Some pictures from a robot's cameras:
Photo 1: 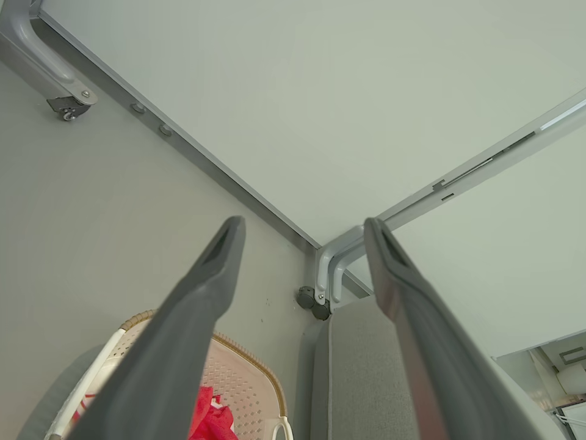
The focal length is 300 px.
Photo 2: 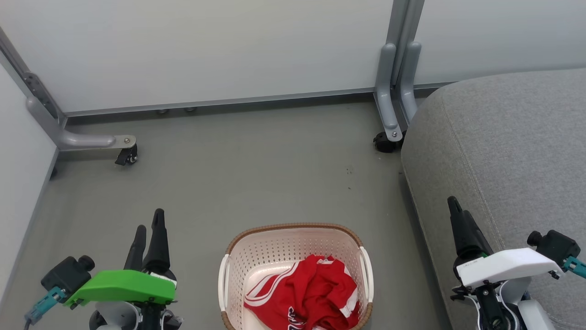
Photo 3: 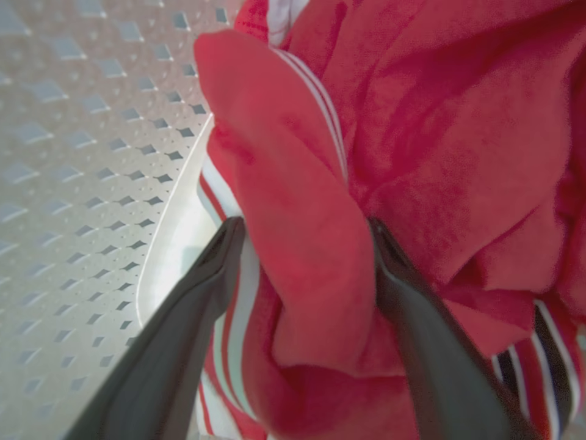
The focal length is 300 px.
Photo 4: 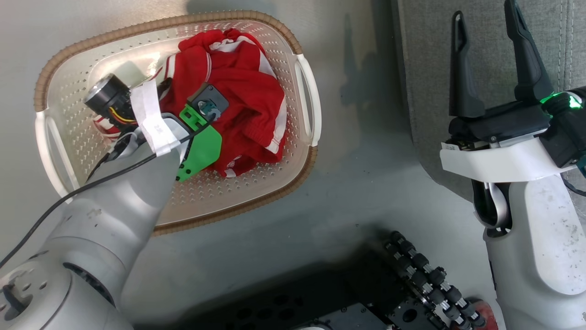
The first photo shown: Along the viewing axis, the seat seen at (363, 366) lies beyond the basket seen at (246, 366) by 4.3 inches.
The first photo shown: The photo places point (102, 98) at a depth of 31.3 inches.
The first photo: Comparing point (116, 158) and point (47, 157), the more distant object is point (116, 158).
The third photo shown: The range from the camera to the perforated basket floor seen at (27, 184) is 4.1 inches.
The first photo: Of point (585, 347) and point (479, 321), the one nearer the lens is point (479, 321).
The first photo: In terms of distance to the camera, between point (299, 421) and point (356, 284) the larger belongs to point (356, 284).
